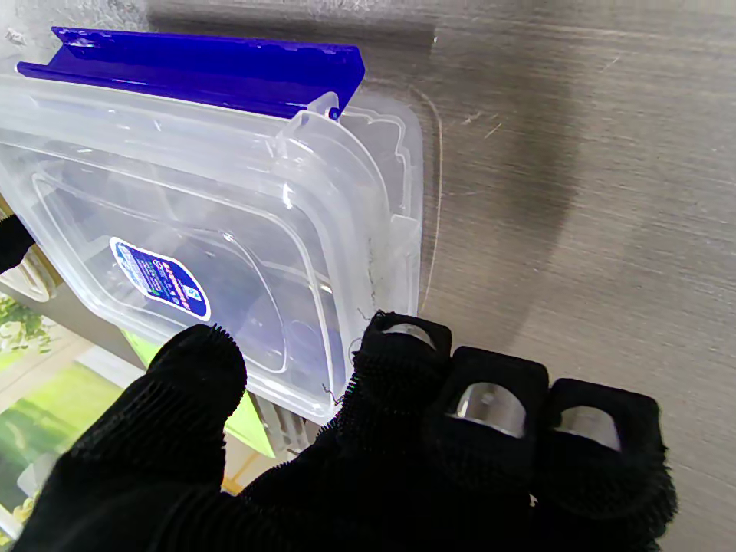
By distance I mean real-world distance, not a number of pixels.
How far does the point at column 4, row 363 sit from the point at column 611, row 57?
approx 76.8 cm
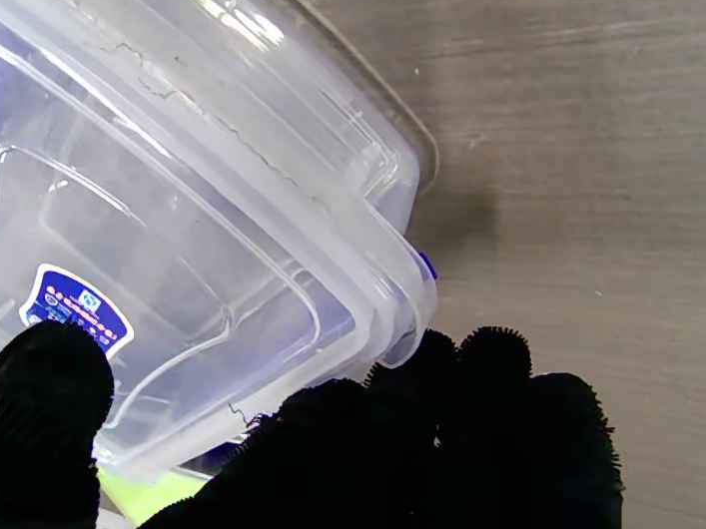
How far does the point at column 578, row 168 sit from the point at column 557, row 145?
approx 0.9 cm
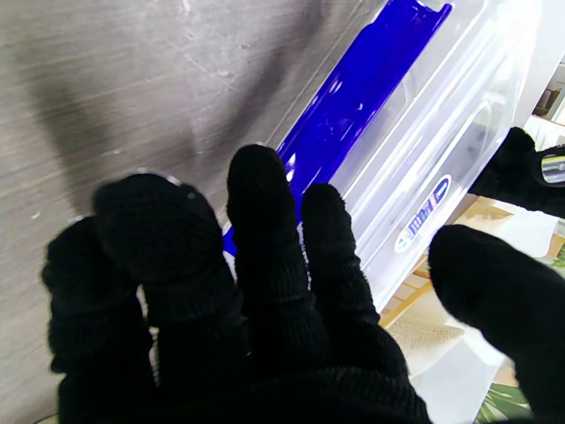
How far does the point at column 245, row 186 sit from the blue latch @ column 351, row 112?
approx 8.2 cm
